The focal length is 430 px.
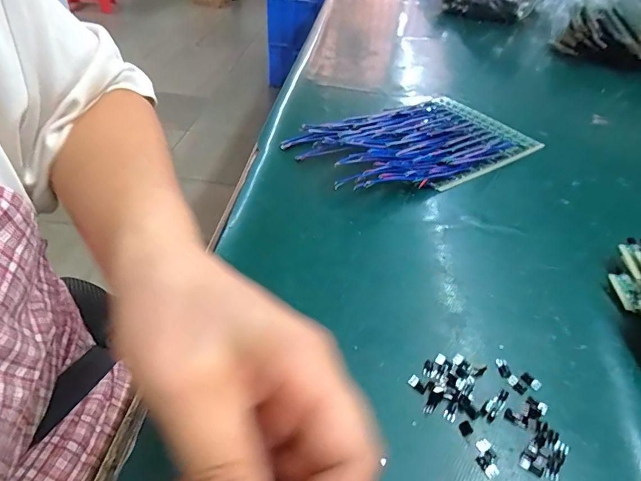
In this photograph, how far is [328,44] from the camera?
45.02 inches

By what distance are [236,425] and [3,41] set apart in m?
0.210

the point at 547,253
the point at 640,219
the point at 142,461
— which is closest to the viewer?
the point at 142,461

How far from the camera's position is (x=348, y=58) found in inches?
43.17

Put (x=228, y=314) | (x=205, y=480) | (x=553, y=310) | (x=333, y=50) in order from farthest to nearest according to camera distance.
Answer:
(x=333, y=50), (x=553, y=310), (x=228, y=314), (x=205, y=480)

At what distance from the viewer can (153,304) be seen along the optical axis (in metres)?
0.161

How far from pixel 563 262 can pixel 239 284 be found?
0.315m

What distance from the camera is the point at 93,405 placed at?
30.3cm

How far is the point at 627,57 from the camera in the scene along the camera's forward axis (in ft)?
2.652

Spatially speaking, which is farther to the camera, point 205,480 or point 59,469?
point 59,469

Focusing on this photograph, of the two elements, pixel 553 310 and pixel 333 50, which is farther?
pixel 333 50

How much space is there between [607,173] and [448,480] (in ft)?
1.392

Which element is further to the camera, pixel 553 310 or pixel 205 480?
pixel 553 310

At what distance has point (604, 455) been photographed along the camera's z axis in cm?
24.4

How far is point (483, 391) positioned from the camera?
0.880ft

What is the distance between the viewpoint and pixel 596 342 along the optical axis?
1.010 feet

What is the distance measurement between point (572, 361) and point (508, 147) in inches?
12.09

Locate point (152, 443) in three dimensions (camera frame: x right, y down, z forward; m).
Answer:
(-0.087, 0.105, 0.224)

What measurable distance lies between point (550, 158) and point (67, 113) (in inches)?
19.32

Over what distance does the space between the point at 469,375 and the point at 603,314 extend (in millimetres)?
134

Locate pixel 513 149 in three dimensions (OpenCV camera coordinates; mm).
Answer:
(233, -109, 521)

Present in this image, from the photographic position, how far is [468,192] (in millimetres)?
458

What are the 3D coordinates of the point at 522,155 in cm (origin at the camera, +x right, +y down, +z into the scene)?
(24.5, -10.2, 52.3)
